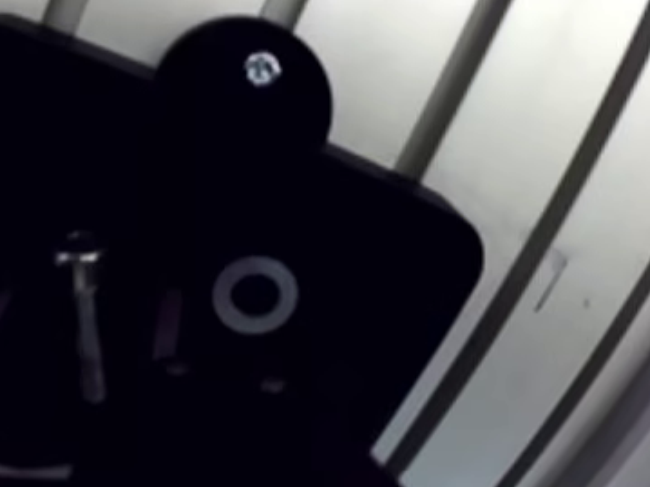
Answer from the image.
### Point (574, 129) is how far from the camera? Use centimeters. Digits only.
19.4

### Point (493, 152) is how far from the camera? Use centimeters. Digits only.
19.2

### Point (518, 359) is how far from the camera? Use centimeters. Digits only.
22.3

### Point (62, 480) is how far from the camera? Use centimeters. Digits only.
9.3

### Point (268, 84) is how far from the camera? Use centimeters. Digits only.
16.2

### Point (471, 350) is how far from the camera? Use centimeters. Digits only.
21.9

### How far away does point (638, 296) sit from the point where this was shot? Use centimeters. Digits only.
22.6

